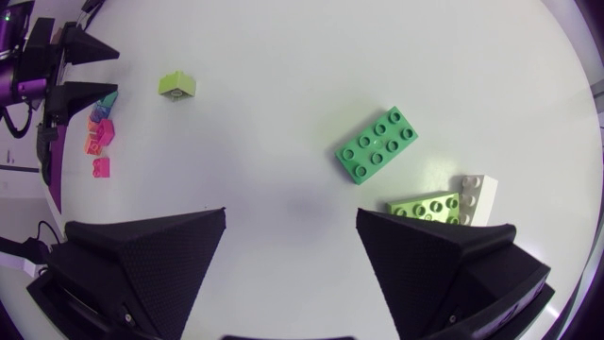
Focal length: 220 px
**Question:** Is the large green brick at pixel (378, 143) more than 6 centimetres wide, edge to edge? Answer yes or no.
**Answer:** no

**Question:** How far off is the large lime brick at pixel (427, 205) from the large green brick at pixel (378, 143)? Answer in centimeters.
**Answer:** 6.3 centimetres

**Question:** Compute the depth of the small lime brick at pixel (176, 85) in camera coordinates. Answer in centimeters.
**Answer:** 18.6 centimetres

